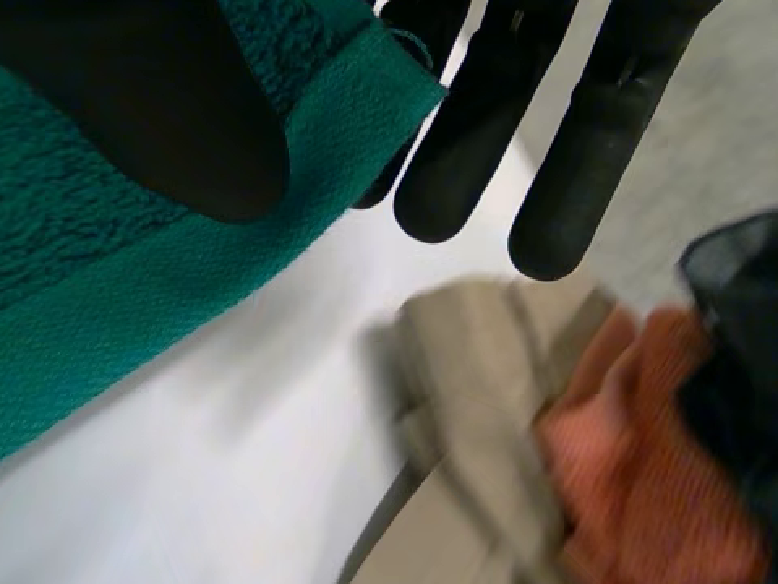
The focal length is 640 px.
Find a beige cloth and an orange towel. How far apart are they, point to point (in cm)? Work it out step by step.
Beige cloth: pixel (462, 576), depth: about 20.5 cm
Orange towel: pixel (665, 555), depth: about 16.9 cm
Difference in the image plane: about 5.3 cm
Depth difference = 20.5 - 16.9 = 3.6 cm
Straight-line distance = sqrt(difference in the image plane^2 + depth difference^2) = sqrt(5.3^2 + 3.6^2) = 6.4 cm
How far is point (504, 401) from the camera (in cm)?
21.2
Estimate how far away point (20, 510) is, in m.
0.14
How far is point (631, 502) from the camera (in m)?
0.18
